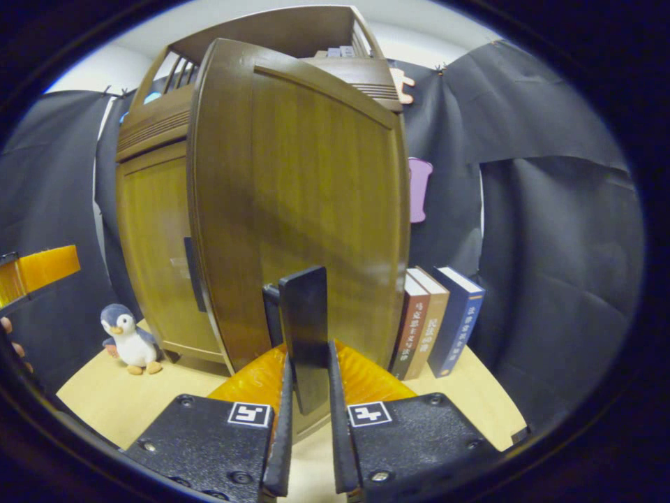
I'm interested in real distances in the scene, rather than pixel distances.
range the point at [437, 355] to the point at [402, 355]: 12.2 centimetres.
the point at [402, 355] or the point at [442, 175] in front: The point at [402, 355].
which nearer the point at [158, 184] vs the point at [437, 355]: The point at [158, 184].
